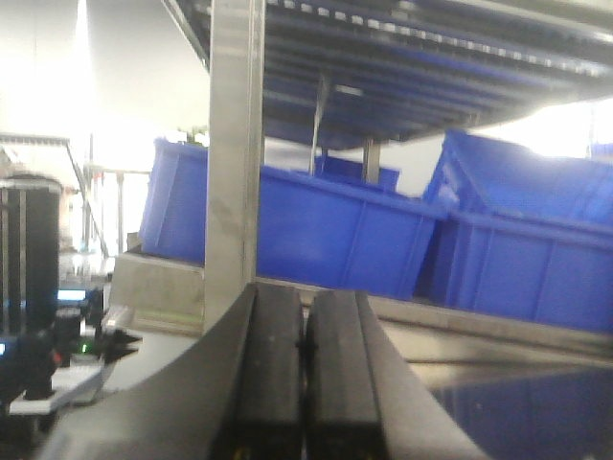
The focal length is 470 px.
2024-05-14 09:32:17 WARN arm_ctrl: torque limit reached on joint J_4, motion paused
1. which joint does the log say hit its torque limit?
The log says it was joint J_4.
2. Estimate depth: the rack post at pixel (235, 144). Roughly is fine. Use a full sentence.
From the look of it, the rack post at pixel (235, 144) is 581 mm from the camera.
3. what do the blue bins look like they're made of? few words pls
Plastic, by the look of it
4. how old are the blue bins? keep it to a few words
Can't tell from a photo
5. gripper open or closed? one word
Closed
